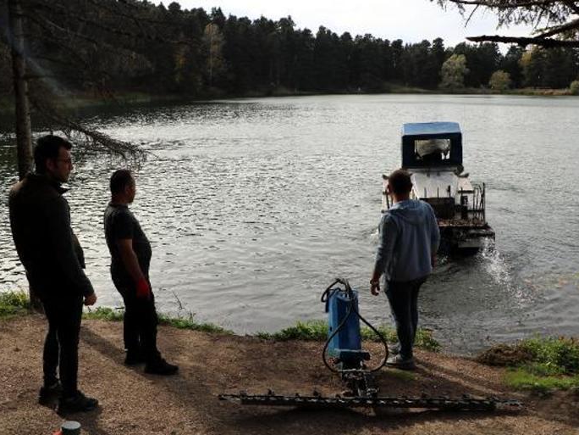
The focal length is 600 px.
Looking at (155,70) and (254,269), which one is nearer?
(155,70)

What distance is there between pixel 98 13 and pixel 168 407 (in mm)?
6124

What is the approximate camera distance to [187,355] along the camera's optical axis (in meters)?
7.39

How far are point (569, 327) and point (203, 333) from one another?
26.1ft

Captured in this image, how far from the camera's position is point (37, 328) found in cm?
823

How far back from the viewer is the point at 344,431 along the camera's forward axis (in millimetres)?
5161

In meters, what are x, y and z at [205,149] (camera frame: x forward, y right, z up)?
(42.27, -5.92, 4.76)

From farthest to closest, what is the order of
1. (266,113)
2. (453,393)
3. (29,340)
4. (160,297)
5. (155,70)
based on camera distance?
(266,113)
(160,297)
(155,70)
(29,340)
(453,393)

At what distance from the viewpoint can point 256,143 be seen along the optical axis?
150ft

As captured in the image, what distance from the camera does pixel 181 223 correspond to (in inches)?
871

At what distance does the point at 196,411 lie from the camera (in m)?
5.57

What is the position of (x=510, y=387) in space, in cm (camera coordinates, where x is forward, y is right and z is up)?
(669, 245, -189)

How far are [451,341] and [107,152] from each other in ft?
23.4

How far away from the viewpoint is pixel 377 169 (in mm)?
34945

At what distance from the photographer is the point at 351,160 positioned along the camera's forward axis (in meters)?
38.3

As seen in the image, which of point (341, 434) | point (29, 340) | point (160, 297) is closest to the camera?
point (341, 434)

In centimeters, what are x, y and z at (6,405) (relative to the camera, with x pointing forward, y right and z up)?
(557, -262, -174)

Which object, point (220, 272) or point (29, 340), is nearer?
point (29, 340)

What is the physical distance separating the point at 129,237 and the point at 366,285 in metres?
10.1

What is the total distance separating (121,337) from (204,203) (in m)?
17.7

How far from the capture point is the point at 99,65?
9262mm

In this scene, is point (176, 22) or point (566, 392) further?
point (176, 22)

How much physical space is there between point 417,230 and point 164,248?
13.6 meters
